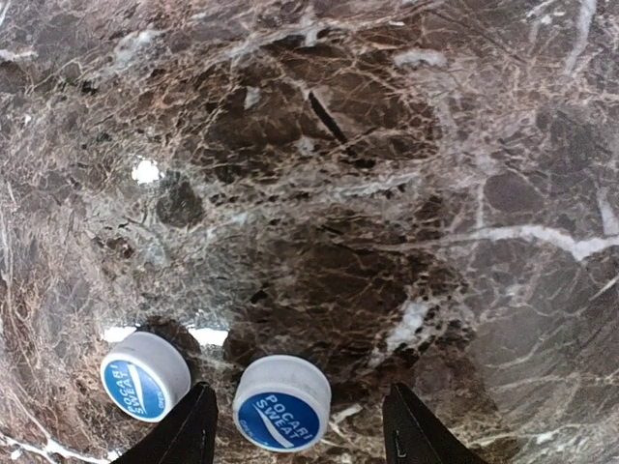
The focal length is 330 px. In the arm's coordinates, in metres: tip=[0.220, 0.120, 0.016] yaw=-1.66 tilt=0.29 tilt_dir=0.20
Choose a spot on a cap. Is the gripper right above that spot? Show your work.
Cap: at (282, 400)
Where the gripper would land: (301, 400)
Gap right in the image ≈ -0.005 m
Gap up in the image ≈ 0.007 m
Image right, in the arm's axes = (cos(yaw), sin(yaw)) = (cos(-1.66), sin(-1.66)) = (-0.089, -0.996)
Image up, in the arm's axes = (-sin(yaw), cos(yaw)) = (0.996, -0.089)
Move = gap right · image right + gap up · image up = -0.005 · (-0.089, -0.996) + 0.007 · (0.996, -0.089) = (0.007, 0.004) m
Goal = tip + move = (0.220, 0.120) + (0.007, 0.004) = (0.227, 0.124) m
Distance to move = √(0.007² + 0.004²) = 0.008 m
Lined up (within 0.02 m)? 0.008 < 0.02, so yes
